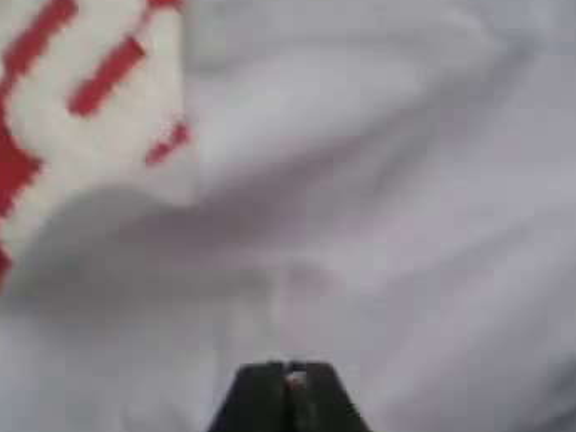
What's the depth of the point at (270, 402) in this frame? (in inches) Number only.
4.0

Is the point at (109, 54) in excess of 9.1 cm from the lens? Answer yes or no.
Yes.

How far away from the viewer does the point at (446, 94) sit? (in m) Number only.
0.188

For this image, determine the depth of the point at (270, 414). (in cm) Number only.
9.9

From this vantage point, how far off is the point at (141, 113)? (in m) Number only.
0.182

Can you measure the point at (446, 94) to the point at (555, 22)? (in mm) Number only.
29

